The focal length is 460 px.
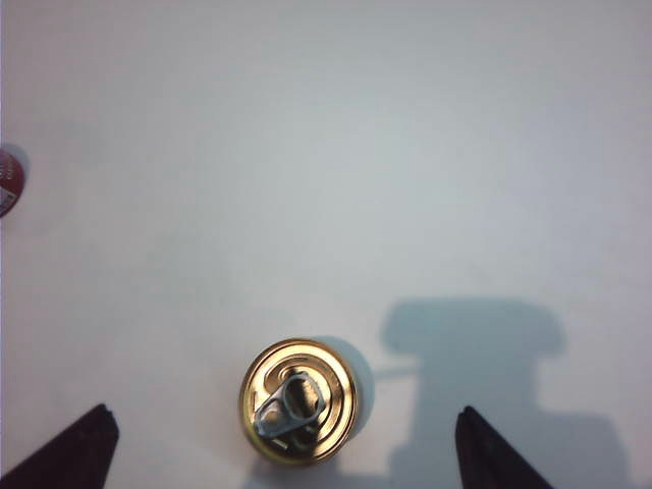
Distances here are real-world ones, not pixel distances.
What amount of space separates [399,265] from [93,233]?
19.6 cm

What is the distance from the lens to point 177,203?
29.6 centimetres

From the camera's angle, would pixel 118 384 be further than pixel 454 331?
Yes

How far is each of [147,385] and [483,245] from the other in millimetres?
203

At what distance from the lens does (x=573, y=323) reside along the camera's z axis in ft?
0.771

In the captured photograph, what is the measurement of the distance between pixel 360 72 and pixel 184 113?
0.398 feet

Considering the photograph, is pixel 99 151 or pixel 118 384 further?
pixel 99 151

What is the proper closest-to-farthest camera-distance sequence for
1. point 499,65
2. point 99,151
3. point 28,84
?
point 499,65, point 99,151, point 28,84

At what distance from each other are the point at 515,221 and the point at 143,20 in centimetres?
30.3

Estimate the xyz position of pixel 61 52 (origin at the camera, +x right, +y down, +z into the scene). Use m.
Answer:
(-0.206, -0.145, 0.354)

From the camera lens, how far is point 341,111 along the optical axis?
29.6 centimetres

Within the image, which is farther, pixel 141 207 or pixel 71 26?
pixel 71 26

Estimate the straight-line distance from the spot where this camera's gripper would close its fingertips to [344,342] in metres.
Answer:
0.157

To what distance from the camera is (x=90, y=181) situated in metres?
0.312

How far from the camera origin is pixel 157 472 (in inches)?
9.71

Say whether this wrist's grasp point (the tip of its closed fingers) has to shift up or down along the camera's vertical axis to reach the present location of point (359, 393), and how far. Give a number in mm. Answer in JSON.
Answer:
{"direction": "down", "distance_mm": 41}

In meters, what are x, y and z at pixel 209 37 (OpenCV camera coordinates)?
(-0.088, -0.147, 0.333)

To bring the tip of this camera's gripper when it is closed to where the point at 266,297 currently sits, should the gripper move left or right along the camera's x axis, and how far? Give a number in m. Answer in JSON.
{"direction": "left", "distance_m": 0.029}

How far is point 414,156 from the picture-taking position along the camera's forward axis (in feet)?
0.912

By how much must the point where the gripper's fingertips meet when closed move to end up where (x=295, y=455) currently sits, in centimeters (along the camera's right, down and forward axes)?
(-0.7, 5.8, 11.3)

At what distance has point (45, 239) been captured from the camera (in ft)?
0.997

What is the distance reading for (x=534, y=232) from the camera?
0.827 ft

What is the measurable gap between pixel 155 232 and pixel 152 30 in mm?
162

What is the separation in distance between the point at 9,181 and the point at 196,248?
140 millimetres

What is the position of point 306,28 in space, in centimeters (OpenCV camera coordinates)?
(-1.8, -14.9, 32.1)

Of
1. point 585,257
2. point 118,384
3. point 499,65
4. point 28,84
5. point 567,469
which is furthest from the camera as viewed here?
point 28,84

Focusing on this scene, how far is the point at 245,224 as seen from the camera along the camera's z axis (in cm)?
28.3
